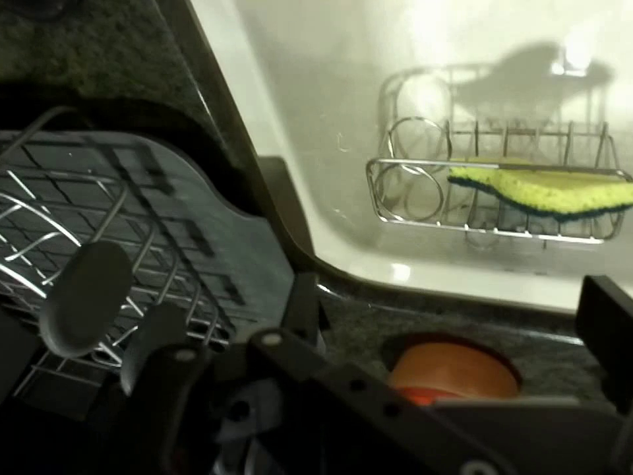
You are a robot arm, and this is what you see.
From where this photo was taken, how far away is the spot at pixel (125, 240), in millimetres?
384 millimetres

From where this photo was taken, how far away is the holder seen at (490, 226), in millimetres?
383 millimetres

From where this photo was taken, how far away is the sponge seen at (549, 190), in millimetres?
279 millimetres

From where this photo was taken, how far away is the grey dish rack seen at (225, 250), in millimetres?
348 millimetres

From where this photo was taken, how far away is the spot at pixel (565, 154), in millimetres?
415 millimetres

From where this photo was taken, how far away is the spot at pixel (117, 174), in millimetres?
317 millimetres

